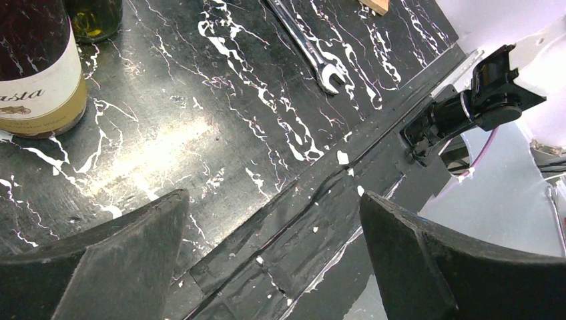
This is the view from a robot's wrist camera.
To move the view from the metal wrench near (327, 70) over to the wine bottle near (42, 80), should the camera pan right or left? -> left
If a person described the wine bottle near (42, 80) as being to the left of the metal wrench near (327, 70) here, did they get it right? -> yes
If the camera fired its flash, would the metal wrench near (327, 70) catch more of that light than the wine bottle near (42, 80)? -> no
If they were exactly equal in size, which would fill more of the frame: the wine bottle near (42, 80) or the metal wrench near (327, 70)? -> the wine bottle
